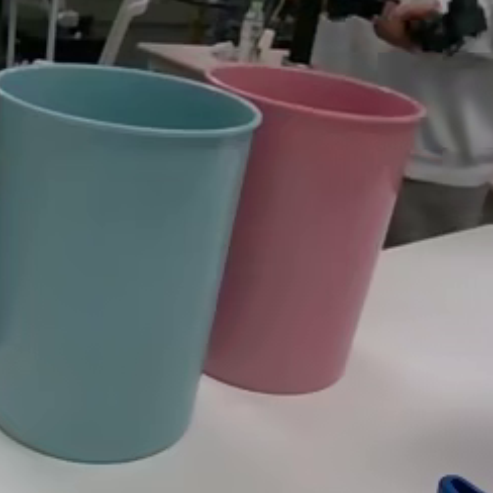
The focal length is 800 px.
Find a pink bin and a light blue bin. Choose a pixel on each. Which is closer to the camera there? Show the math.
Pink bin: pixel (324, 178), depth: about 48.8 cm
Light blue bin: pixel (110, 227), depth: about 39.0 cm
Compare the depths: 39.0 < 48.8
Closer to the camera: light blue bin
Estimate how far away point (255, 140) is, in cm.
48.5
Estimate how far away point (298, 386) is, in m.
0.567
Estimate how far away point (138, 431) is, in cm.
46.0
